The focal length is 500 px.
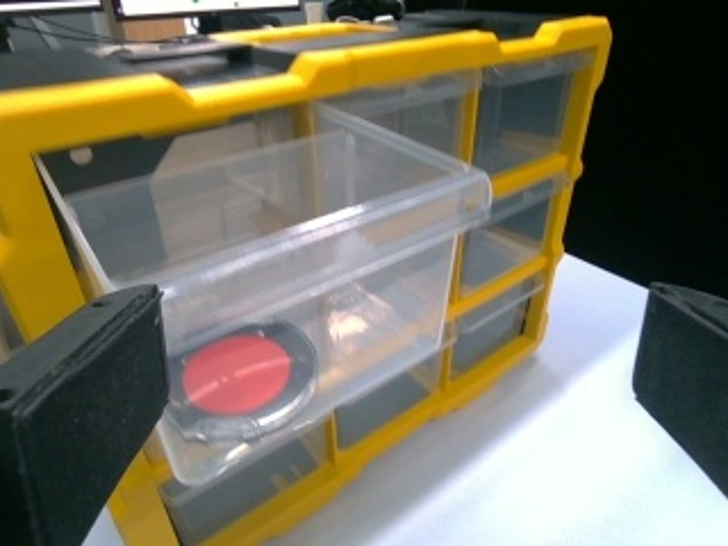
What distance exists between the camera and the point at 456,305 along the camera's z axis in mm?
394

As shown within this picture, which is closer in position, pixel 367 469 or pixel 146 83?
pixel 146 83

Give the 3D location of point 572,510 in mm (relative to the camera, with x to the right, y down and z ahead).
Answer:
(156, 179, 374)

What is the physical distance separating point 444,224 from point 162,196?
123mm

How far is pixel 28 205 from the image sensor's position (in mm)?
168

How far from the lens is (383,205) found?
0.456 feet

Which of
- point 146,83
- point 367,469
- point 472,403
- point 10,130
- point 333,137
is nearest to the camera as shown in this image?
point 10,130

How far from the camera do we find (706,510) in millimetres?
375

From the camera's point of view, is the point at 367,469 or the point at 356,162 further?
the point at 367,469

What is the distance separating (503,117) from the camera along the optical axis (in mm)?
342

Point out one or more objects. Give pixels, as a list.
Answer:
- round red disc [235,374]

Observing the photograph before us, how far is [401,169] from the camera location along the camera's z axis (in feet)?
0.627

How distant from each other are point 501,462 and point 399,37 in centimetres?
33.1

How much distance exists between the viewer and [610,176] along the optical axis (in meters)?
1.048

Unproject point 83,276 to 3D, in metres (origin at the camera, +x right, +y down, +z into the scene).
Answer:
(-0.111, 0.001, 0.191)

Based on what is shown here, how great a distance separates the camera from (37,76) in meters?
0.193

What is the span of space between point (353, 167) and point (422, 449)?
0.288 metres

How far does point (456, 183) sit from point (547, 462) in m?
0.337
